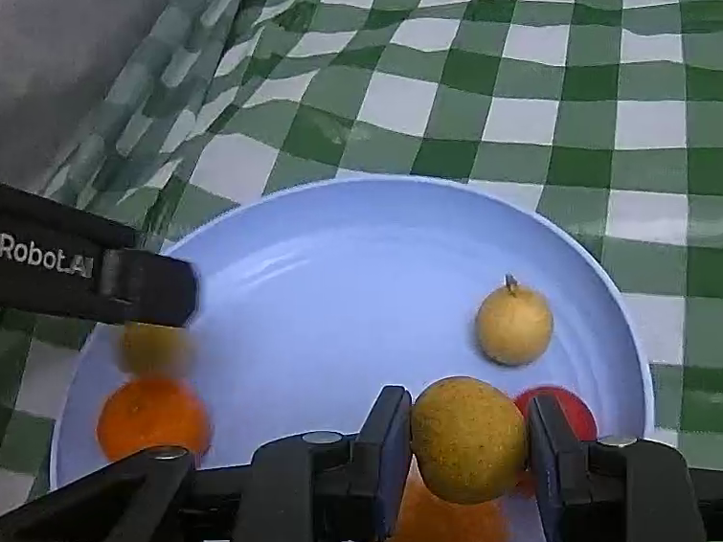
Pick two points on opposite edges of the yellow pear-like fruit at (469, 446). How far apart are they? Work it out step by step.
True span ~ 2.4 cm
Edges: (469, 376), (469, 504)
Apparent span = 504 - 376 = 128 px
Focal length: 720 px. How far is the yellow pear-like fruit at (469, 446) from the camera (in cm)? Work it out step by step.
Depth = focal length * true span / apparent span = 720 * 2.4 / 128 = 13.5 cm
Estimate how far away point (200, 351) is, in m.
0.248
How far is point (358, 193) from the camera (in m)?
0.276
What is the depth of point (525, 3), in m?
0.393
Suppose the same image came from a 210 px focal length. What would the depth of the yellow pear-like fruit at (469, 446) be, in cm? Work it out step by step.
Depth = focal length * true span / apparent span = 210 * 2.4 / 128 = 3.9 cm
